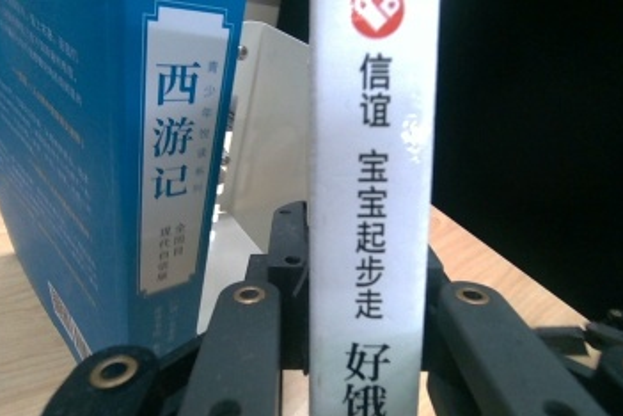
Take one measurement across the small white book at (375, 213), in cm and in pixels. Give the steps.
Physical size ~ 1.9 cm
Opposite edges: (311, 213), (428, 213)
Size in pixels = 428 - 311 = 117 px
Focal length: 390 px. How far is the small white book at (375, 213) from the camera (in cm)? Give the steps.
Depth = focal length * physical size / size in pixels = 390 * 1.9 / 117 = 6.3 cm
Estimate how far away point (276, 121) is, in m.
0.282
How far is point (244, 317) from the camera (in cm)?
6.7
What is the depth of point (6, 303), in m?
0.234
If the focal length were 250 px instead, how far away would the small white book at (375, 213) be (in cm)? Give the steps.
Depth = focal length * physical size / size in pixels = 250 * 1.9 / 117 = 4.1 cm
